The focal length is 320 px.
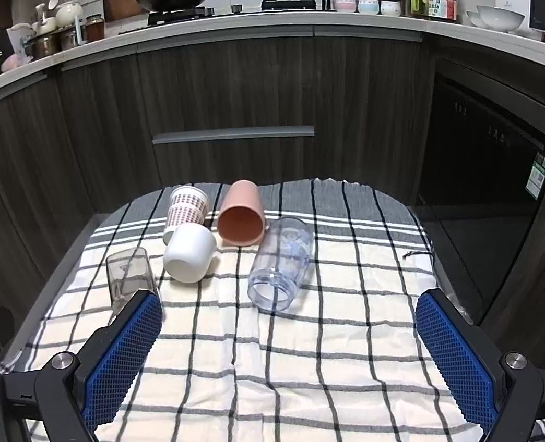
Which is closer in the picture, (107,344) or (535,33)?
(107,344)

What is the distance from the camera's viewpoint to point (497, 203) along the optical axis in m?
0.608

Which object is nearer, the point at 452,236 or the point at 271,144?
the point at 452,236

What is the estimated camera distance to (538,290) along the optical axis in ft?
1.499

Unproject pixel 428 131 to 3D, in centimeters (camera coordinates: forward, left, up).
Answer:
(98.0, -53.5, 30.3)

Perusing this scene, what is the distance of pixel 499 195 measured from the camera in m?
0.595

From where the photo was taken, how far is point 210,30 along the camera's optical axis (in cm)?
85.1

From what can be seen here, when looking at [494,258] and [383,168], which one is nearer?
[494,258]

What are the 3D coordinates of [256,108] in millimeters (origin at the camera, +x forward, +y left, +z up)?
(1023, 55, 374)

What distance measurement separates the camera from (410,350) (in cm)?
32.7

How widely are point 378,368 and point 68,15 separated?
1.814 meters

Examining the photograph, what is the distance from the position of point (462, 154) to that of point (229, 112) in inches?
29.37

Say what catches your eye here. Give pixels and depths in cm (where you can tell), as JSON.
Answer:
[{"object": "checked cloth", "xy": [283, 391], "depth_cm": 30.3}, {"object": "bluish clear cup", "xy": [280, 265]}, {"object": "square clear glass", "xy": [128, 275]}, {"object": "pink cup", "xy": [240, 220], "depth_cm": 50.8}, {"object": "red-patterned white cup", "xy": [184, 209], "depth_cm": 49.6}]

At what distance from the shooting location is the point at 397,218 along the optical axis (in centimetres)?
53.1

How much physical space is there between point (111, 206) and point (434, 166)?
130.0cm

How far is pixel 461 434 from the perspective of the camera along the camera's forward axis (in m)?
0.229

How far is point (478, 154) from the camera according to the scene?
676 millimetres

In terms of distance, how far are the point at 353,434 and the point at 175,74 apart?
1065 millimetres
